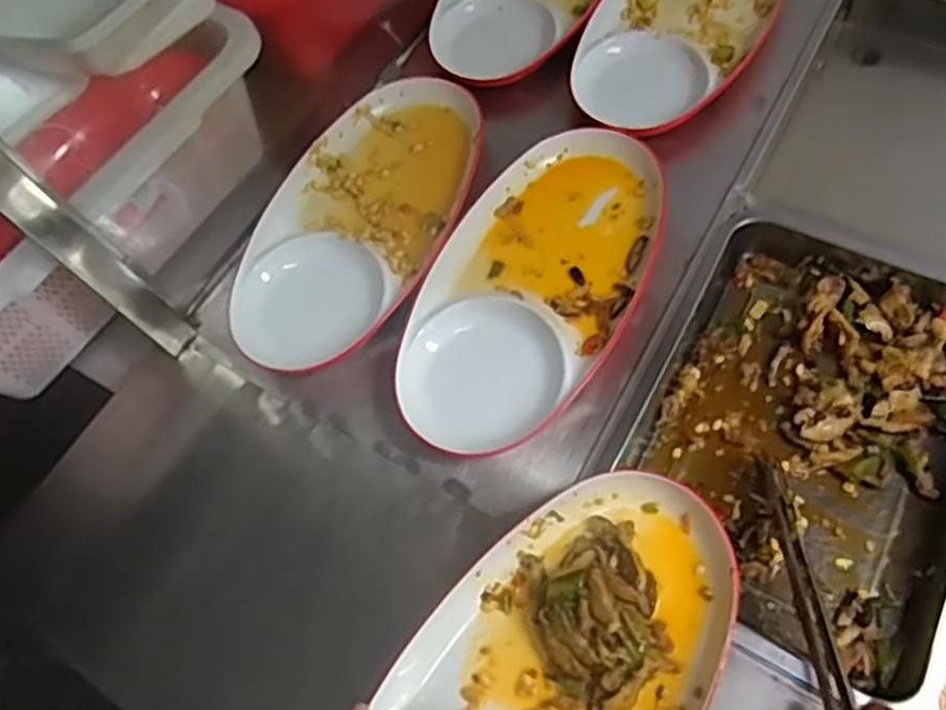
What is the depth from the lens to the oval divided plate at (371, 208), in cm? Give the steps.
Opposite edges: (458, 84), (257, 366)
Actual size parallel to the image plane ~ 34.2 cm
Apparent size = sqrt((458 - 257)**2 + (366 - 84)**2) = 346 px
Focal length ~ 760 px
Distance from the camera = focal length * actual size / apparent size = 760 * 34.2 / 346 = 75.1 cm
